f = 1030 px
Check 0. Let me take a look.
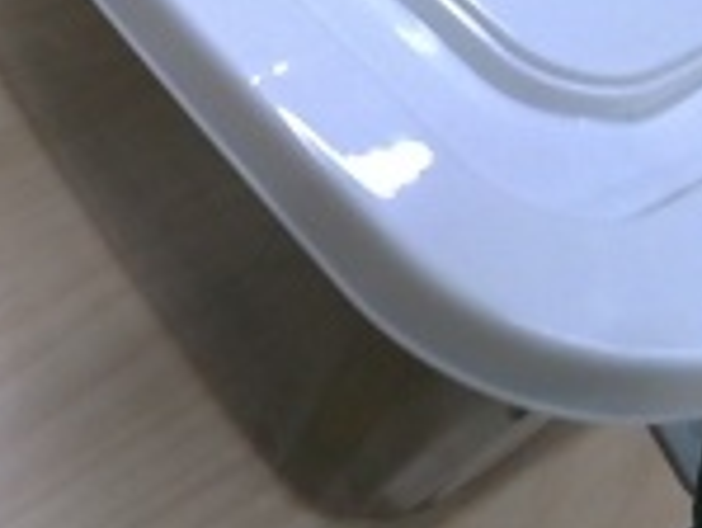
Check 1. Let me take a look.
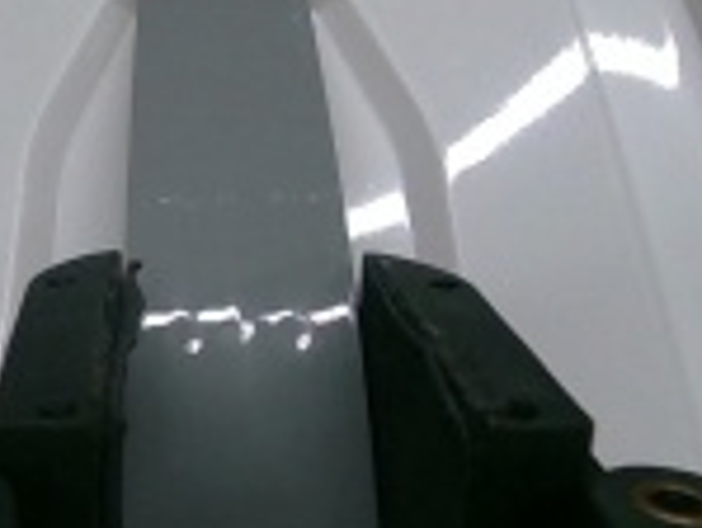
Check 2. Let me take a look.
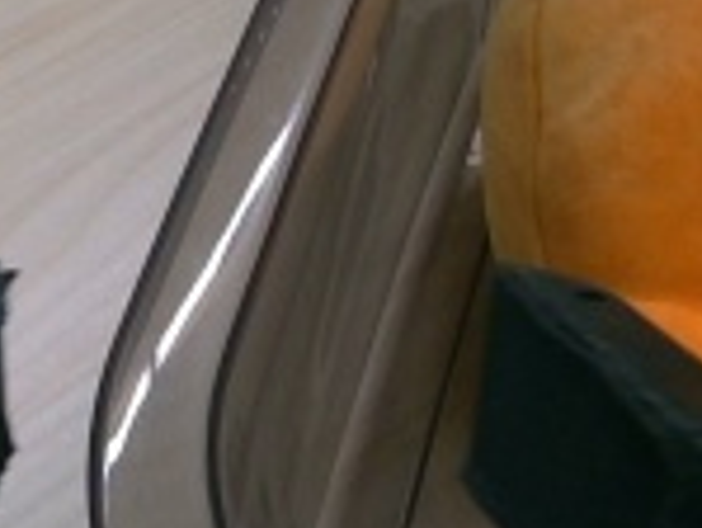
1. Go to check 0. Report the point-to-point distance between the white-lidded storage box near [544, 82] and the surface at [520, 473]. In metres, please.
0.140 m
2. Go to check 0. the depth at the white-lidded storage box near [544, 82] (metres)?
0.147 m
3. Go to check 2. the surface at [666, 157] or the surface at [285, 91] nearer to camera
the surface at [285, 91]
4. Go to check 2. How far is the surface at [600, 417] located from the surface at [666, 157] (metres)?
0.078 m
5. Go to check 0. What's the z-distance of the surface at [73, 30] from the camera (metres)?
0.225 m
